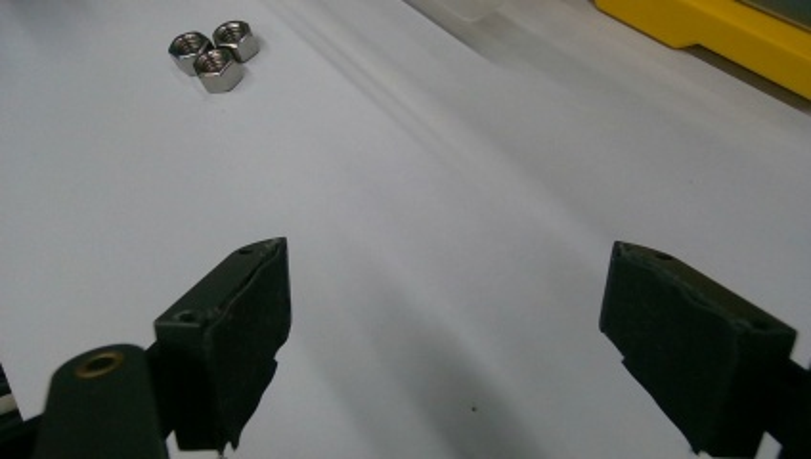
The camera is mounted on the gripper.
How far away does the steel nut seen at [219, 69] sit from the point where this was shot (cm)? 22.5 cm
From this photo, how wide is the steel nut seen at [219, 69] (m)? 0.021 m
